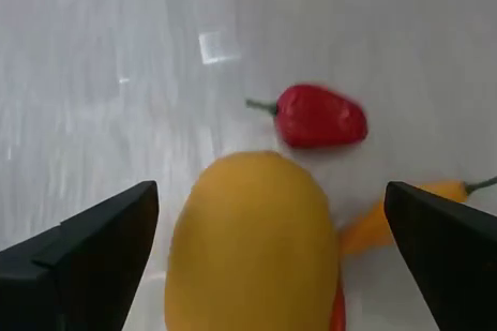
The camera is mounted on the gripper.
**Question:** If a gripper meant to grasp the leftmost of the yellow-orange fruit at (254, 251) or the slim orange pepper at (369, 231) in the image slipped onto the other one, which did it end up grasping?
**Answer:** the slim orange pepper

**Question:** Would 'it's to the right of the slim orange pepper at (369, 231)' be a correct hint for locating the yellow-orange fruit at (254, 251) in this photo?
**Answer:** no

